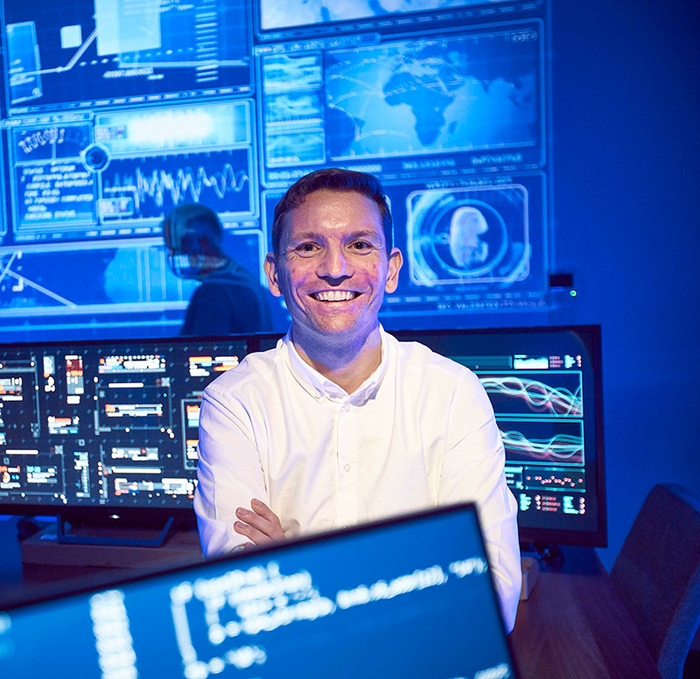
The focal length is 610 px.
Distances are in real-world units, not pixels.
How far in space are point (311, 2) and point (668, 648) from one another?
2.40 metres

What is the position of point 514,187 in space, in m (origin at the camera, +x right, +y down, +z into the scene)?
(0.63, -0.58, 2.30)

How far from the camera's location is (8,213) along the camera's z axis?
2729mm

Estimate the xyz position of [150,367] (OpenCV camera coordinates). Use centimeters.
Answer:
(-47, 7, 143)

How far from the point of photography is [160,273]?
260 centimetres

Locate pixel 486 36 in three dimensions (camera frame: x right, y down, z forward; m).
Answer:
(0.51, -1.13, 2.25)

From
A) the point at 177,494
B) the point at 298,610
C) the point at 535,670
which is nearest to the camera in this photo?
the point at 298,610

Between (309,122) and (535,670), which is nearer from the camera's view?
(535,670)

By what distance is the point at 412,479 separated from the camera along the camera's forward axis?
116cm

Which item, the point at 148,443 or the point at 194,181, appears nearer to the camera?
the point at 148,443

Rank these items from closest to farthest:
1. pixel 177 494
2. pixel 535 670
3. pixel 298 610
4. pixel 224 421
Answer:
pixel 298 610 → pixel 535 670 → pixel 224 421 → pixel 177 494

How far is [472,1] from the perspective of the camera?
2.25m

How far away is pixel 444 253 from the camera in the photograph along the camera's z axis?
2.39 m

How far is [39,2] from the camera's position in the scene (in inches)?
104

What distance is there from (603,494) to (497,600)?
0.94 m

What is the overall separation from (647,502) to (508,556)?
535mm

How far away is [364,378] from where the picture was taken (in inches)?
49.0

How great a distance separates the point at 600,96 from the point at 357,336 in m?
1.66

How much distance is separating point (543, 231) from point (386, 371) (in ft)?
4.39

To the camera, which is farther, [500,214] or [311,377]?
[500,214]

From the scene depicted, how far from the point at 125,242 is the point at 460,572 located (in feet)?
8.22

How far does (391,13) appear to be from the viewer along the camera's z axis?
2318 mm

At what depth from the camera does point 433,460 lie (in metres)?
1.18
